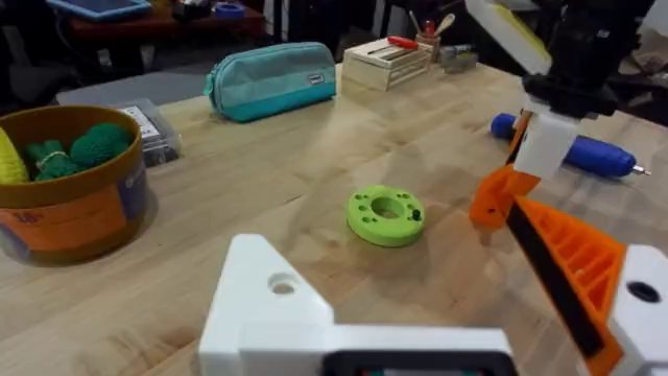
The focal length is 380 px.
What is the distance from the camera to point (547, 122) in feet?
1.098

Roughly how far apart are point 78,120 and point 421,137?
46.8 centimetres

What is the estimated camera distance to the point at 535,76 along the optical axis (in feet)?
1.103

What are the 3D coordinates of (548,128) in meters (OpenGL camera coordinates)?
(0.192, 0.056, -0.336)

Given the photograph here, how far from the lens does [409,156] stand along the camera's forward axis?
1.860 ft

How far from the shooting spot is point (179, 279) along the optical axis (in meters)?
0.347

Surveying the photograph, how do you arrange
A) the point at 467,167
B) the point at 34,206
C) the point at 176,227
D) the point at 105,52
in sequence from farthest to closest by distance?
the point at 105,52 > the point at 467,167 > the point at 176,227 > the point at 34,206

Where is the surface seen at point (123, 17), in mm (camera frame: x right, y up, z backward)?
(-710, 598, -1301)

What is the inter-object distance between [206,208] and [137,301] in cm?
13.0

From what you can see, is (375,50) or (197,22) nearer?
(375,50)

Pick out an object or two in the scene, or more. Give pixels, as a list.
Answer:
- ring [388,215]

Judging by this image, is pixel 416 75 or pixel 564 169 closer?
pixel 564 169

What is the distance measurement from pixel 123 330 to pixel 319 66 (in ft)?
1.625

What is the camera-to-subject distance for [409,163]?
21.67 inches

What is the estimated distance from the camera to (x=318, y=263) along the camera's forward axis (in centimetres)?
37.9

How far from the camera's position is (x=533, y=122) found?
0.350 m

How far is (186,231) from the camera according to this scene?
15.61 inches

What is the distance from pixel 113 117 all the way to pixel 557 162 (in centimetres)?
43.8
